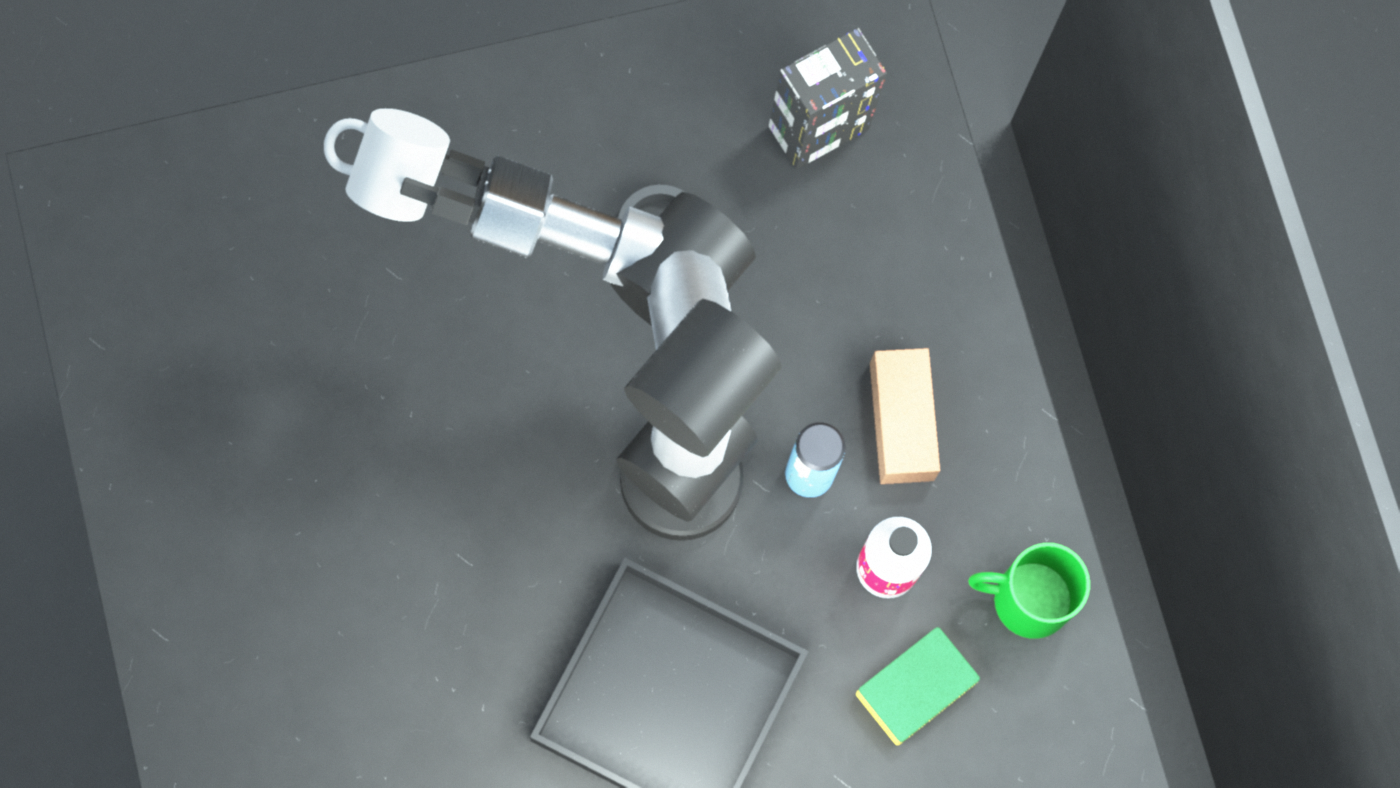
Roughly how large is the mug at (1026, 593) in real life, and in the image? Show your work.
Actual span ≈ 10.4 cm
Endpoints: (1000, 616), (1073, 552)
Apparent span = sqrt((1073 - 1000)^2 + (616 - 552)^2) = 97 px
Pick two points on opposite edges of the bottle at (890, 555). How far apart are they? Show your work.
Actual span ≈ 6.6 cm
Endpoints: (867, 540), (919, 575)
Apparent span = sqrt((919 - 867)^2 + (575 - 540)^2) = 63 px
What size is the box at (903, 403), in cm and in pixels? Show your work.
Actual span ≈ 14.6 cm
Endpoints: (899, 350), (910, 481)
Apparent span = sqrt((910 - 899)^2 + (481 - 350)^2) = 131 px
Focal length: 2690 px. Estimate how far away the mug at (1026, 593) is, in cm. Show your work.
Distance from the camera = focal length * actual span / apparent span = 2690 * 10.4 / 97 = 288.4 cm
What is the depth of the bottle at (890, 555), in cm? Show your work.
Distance from the camera = focal length * actual span / apparent span = 2690 * 6.6 / 63 = 281.8 cm
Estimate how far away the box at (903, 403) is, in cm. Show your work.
Distance from the camera = focal length * actual span / apparent span = 2690 * 14.6 / 131 = 299.8 cm
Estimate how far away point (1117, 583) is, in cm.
372.3
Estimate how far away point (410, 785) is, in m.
2.85
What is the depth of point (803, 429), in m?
2.83
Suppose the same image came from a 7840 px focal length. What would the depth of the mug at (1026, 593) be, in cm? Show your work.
Distance from the camera = focal length * actual span / apparent span = 7840 * 10.4 / 97 = 840.6 cm
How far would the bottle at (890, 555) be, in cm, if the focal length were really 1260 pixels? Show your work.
Distance from the camera = focal length * actual span / apparent span = 1260 * 6.6 / 63 = 132.0 cm
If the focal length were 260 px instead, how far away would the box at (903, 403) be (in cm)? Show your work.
Distance from the camera = focal length * actual span / apparent span = 260 * 14.6 / 131 = 29.0 cm
